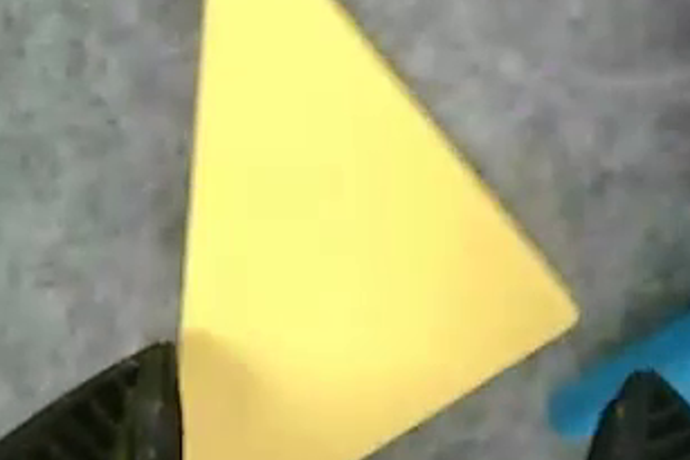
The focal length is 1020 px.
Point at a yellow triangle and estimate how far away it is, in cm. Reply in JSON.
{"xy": [360, 281], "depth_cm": 13.2}
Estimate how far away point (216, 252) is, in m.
0.130
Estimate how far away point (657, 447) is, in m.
0.107
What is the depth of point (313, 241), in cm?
13.0
